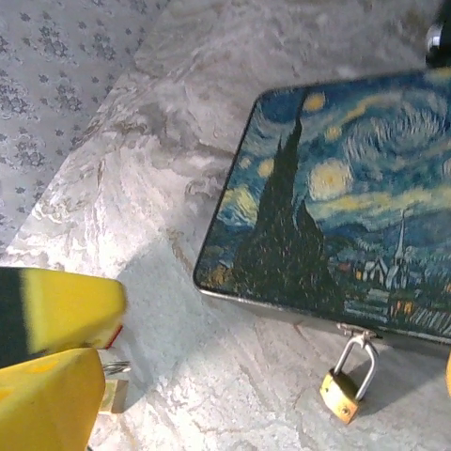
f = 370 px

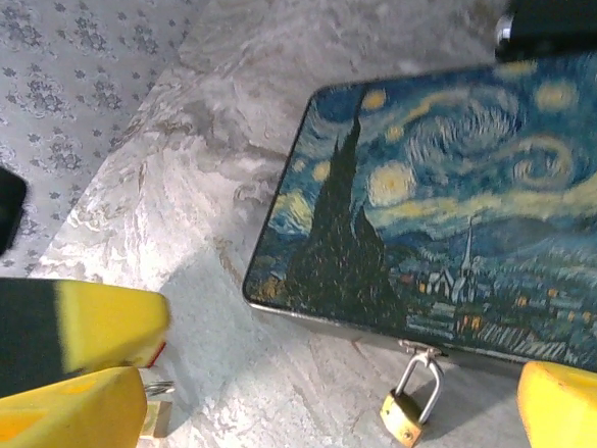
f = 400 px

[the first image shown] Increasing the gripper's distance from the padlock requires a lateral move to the left.
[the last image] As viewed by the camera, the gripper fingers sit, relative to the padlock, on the left.
